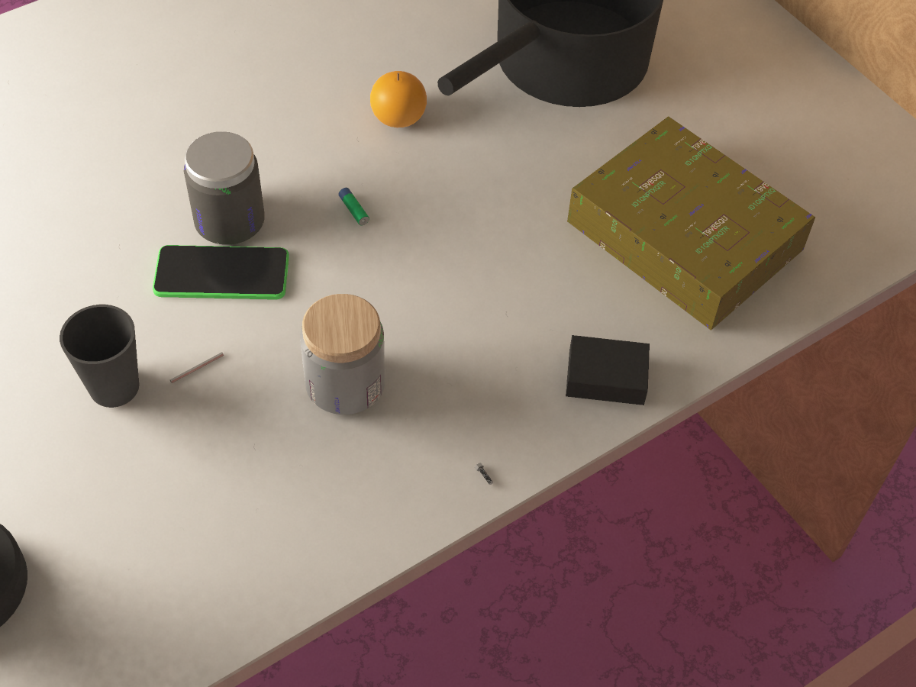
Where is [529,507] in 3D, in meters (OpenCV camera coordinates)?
(0.071, 0.164, 1.341)

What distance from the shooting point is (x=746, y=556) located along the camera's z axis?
7.528 ft

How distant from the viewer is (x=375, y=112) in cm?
159.0

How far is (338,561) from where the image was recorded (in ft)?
4.199

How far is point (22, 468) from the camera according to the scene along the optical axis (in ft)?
4.361

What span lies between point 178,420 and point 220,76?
1.649 ft

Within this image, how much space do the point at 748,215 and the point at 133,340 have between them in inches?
26.41

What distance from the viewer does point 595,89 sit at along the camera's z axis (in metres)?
1.625

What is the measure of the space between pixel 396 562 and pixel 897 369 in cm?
94.1

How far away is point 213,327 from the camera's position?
1.437 metres

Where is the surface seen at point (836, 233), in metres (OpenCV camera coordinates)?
(0.434, -0.126, 1.540)

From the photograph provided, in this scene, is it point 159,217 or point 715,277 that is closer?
point 715,277

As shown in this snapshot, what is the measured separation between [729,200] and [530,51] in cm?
30.8

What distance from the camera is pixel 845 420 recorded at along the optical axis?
2071 mm

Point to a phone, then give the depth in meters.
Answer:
(221, 272), 1.470 meters

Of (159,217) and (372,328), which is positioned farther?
(159,217)

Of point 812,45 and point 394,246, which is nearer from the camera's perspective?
point 394,246

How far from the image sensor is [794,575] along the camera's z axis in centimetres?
227.7
